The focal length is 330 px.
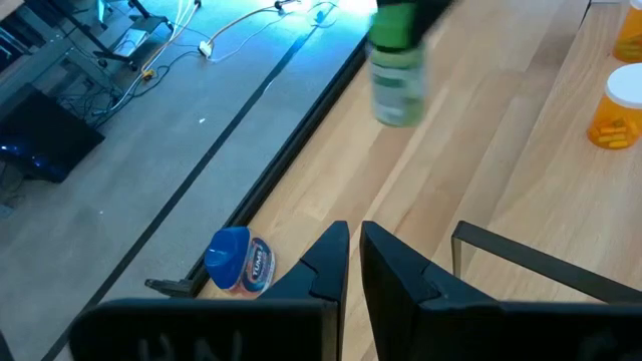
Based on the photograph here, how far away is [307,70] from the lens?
6.424 feet

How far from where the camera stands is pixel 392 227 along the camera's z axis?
1.271 feet

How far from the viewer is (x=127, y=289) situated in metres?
1.572

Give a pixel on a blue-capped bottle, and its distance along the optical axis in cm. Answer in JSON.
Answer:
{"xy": [239, 263], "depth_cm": 34.2}

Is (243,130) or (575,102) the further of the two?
(243,130)

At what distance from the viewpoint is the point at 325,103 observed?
0.518m

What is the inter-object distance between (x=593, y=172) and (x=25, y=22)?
2.915 metres

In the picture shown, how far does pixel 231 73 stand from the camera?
2227mm

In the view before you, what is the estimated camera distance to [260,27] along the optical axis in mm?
2433

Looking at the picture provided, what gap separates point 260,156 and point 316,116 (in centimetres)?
124.5

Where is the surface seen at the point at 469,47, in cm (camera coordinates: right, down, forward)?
(22.3, -20.8, 49.3)

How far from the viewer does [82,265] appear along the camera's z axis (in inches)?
70.04

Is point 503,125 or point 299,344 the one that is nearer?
point 299,344

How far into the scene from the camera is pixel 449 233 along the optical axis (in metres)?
0.360

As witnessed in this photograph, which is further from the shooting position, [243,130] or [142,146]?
[142,146]

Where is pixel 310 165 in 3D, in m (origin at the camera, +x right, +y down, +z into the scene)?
(-0.020, -0.026, 0.479)

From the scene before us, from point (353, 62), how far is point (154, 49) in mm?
2502

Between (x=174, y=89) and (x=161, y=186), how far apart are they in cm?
86.2
